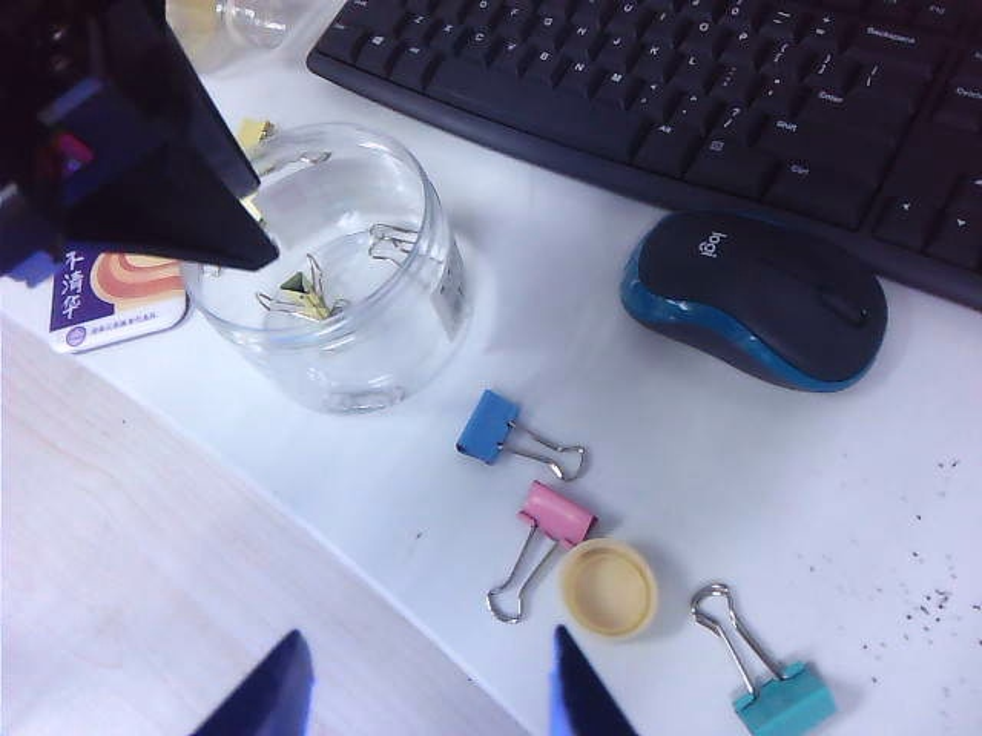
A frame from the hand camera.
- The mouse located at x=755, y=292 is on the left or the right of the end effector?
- right
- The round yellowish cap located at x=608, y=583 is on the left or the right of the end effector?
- right
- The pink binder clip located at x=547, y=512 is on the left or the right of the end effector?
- right
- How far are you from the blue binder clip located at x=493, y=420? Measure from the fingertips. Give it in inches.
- approximately 7.0 in
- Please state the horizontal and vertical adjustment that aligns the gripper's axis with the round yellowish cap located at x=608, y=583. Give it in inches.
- 1.7 in to the right and 4.3 in down
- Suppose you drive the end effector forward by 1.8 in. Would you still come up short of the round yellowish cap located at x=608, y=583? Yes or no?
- yes
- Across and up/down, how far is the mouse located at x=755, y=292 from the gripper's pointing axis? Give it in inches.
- 3.8 in to the right and 1.0 in down
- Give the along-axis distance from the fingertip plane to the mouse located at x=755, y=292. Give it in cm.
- approximately 16.6 cm
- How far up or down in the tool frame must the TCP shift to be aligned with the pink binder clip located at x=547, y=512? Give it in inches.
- 3.8 in down
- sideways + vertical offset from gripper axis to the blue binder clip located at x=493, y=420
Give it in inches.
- 0.1 in to the right and 3.1 in down
